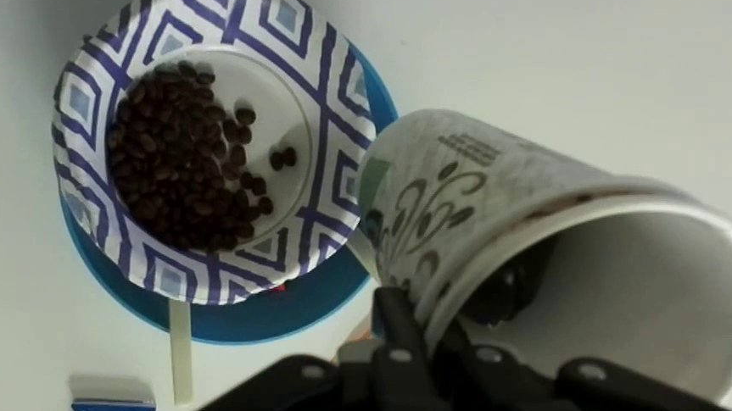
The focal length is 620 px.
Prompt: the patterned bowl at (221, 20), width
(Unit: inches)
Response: 6.0 in

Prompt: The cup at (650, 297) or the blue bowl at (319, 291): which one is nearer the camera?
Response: It looks like the cup is nearer.

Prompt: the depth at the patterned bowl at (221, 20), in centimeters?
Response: It's roughly 29.3 cm from the lens.

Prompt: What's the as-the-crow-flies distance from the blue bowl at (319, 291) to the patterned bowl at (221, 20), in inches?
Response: That's roughly 6.0 in.

